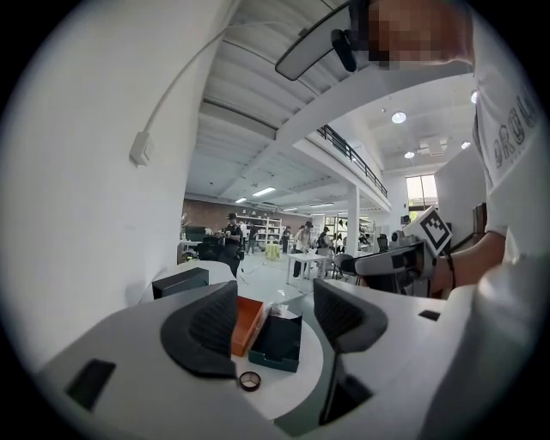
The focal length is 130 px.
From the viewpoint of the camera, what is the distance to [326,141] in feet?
6.92

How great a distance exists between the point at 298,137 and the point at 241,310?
1897mm

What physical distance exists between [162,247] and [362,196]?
4975 mm

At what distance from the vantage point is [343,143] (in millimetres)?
3034

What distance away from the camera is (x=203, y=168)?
3.04 m

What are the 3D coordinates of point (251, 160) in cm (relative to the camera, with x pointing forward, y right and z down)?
(269.7, -53.1, -133.6)

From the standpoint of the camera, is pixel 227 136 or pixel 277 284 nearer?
pixel 227 136

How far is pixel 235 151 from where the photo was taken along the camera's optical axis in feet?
7.77

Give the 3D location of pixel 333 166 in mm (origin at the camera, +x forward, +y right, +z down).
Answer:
(2361, 1165, -1087)

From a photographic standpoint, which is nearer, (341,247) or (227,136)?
(227,136)

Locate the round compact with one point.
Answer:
(250,381)

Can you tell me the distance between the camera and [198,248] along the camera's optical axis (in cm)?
216.4

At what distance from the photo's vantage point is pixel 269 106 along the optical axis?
1.29m

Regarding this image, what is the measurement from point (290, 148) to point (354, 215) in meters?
2.33

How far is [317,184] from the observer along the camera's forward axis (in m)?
3.57

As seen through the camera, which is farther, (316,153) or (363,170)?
(363,170)

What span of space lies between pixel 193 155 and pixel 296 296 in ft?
12.07

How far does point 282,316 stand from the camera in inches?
18.34
